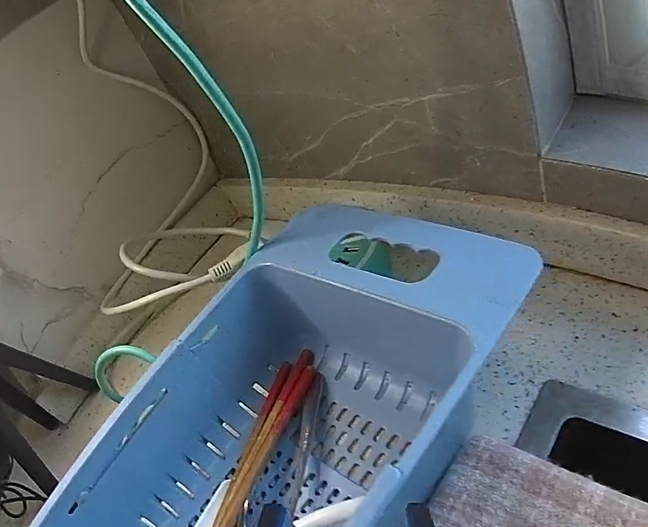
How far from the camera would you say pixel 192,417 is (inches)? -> Roughly 12.2 inches.
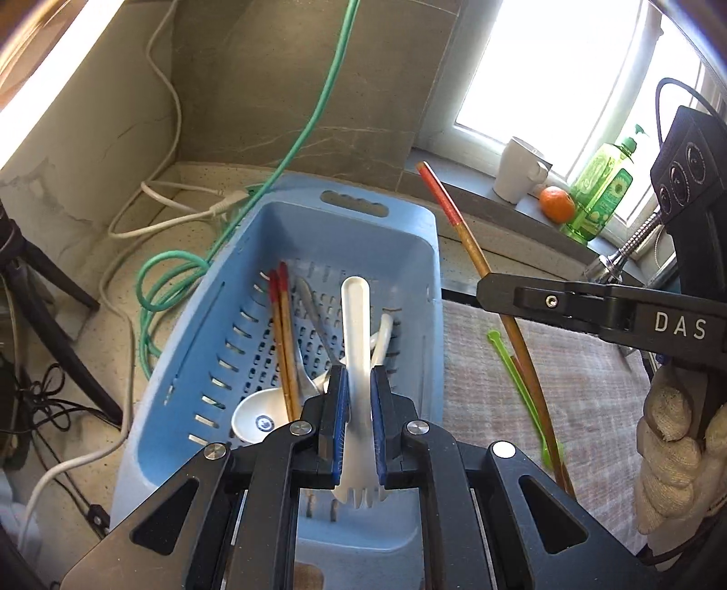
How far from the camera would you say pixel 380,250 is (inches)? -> Roughly 11.1 inches.
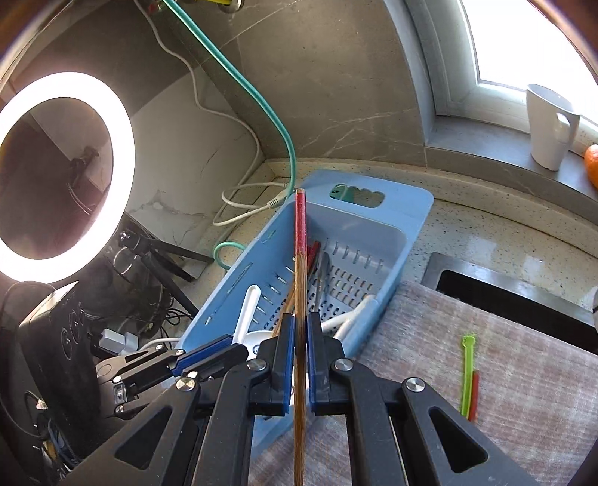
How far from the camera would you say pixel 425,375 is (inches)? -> Roughly 6.8 inches.
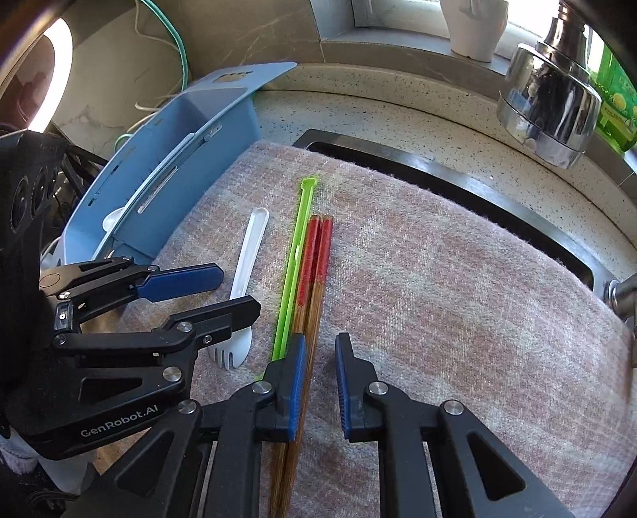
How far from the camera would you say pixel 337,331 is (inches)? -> Roughly 5.2 inches.
